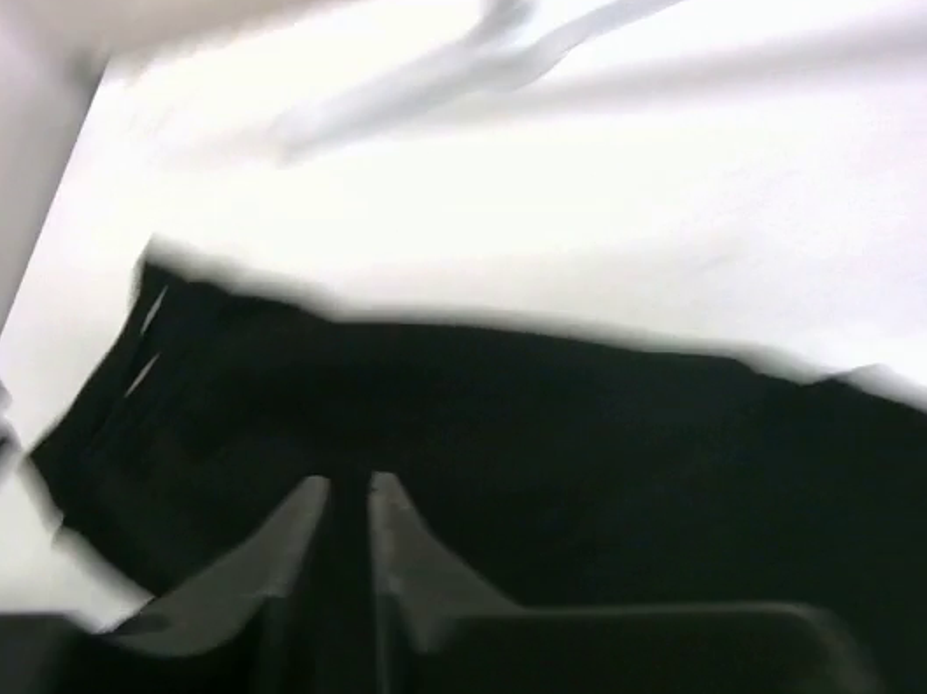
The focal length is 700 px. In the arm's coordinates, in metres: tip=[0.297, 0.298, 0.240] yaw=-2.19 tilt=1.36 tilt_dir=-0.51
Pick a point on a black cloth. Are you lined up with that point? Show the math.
Black cloth: pixel (594, 474)
Spot straight below the gripper: (582, 622)
Offset right in the picture ≈ 0.016 m
Offset up in the picture ≈ 0.069 m
Picture right, in the arm's axes = (cos(yaw), sin(yaw)) = (cos(-2.19), sin(-2.19)) = (-0.580, -0.814)
Picture up, in the arm's axes = (-sin(yaw), cos(yaw)) = (0.814, -0.580)
Move = offset right × picture right + offset up × picture up = 0.016 × (-0.580, -0.814) + 0.069 × (0.814, -0.580) = (0.047, -0.053) m
Goal = tip + move = (0.297, 0.298) + (0.047, -0.053) = (0.344, 0.245) m
Distance to move = √(0.047² + (-0.053)²) = 0.071 m
Lined up (within 0.02 m)? 0.071 ≥ 0.02, so no
